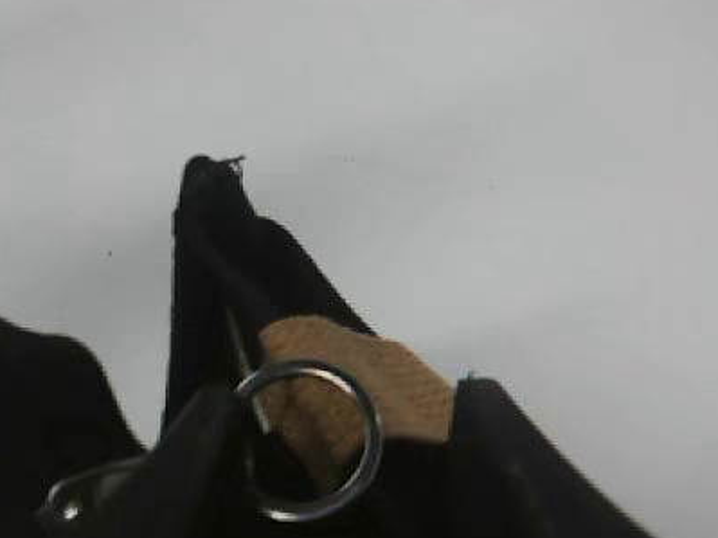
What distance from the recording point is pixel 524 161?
0.38 m

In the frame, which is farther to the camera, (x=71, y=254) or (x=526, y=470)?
(x=71, y=254)

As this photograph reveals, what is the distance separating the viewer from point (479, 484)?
0.10 metres

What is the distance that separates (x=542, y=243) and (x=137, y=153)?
0.18 m

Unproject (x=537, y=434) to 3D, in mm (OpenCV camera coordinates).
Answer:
(21, 19, 102)

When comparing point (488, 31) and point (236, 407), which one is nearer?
point (236, 407)

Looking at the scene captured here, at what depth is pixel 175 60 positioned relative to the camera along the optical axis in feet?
1.36

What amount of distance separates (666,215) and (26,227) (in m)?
0.27

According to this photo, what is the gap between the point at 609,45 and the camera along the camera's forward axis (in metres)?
0.41

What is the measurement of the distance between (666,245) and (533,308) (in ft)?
0.20

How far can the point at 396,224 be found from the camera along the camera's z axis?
1.200 feet

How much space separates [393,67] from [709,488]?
0.22 m

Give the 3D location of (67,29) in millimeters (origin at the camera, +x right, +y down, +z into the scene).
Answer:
(-139, -114, 425)

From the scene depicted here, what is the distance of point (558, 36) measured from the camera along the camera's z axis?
0.41m

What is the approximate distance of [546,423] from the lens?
1.052 ft

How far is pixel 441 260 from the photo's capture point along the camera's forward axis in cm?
35.6

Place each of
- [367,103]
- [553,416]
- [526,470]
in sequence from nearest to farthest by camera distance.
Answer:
[526,470] → [553,416] → [367,103]

